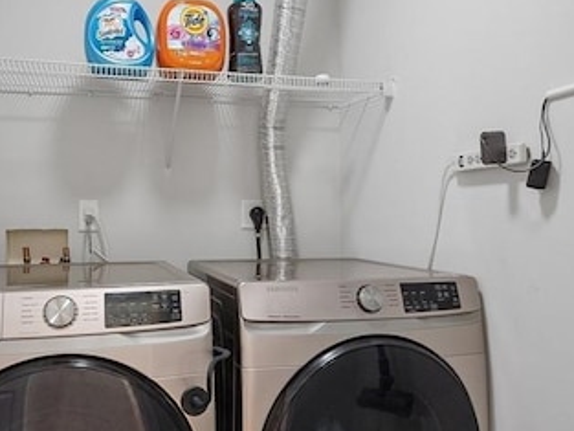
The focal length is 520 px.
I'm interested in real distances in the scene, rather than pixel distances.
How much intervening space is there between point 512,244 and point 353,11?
48.7 inches

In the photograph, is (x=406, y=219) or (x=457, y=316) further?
(x=406, y=219)

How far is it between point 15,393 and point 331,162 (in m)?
1.59

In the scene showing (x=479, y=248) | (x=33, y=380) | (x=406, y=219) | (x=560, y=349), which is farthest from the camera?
(x=406, y=219)

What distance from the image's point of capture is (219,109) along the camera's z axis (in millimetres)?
2127

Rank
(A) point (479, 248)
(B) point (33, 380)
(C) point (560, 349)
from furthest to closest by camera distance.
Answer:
(A) point (479, 248)
(C) point (560, 349)
(B) point (33, 380)

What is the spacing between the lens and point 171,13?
5.44ft

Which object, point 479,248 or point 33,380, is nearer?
point 33,380

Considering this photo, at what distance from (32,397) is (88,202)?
3.21 feet

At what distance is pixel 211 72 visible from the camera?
1.71m

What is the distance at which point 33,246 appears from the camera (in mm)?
1597

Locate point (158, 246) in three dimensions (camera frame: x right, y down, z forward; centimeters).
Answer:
(-52, 12, 201)

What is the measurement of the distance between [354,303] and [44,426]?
0.79m

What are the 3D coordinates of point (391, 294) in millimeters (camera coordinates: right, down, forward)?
(261, 205, 1392)

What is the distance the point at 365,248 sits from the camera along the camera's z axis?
82.2 inches

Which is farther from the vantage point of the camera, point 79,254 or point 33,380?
point 79,254

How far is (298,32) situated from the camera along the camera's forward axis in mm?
1911

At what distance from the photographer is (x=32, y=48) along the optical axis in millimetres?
1845

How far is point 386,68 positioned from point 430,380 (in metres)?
1.12

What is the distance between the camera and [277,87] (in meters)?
1.85

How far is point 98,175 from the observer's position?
1.93 m

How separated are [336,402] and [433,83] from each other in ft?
3.34

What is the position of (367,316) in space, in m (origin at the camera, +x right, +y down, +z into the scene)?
(0.19, 0.26, 1.35)
